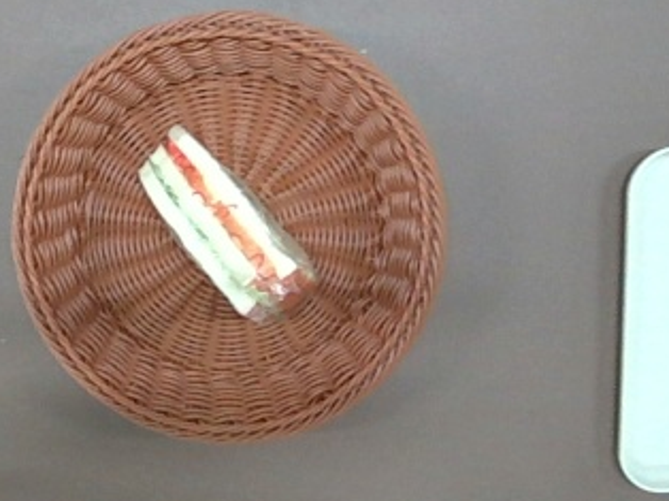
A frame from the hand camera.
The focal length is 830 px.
Which half of a non-mirrored copy of this photo contains the sandwich, right or left? Answer: Left
If you stood in front of the camera looking at it, would the sandwich be on your right? Answer: Yes
Which side of the wicker basket @ [71, 312] do I nudge, right or left, so it ends up farther from the middle of the image? Answer: Right
